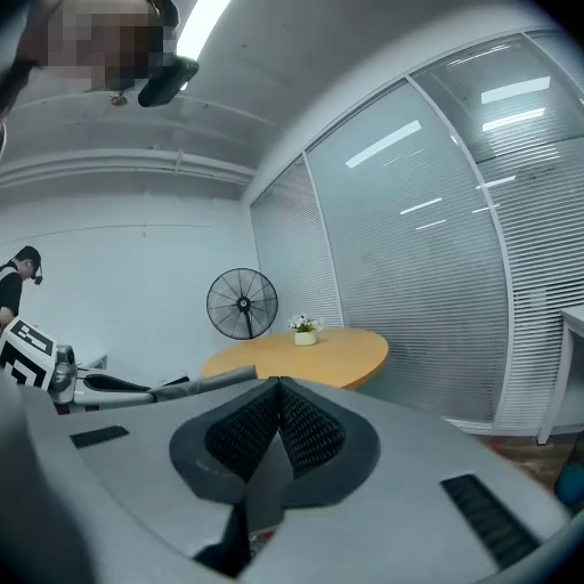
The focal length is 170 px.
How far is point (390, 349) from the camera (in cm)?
103.2
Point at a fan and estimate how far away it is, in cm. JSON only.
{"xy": [242, 299], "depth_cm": 192.0}
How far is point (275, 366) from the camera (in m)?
0.719
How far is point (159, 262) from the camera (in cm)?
177.0
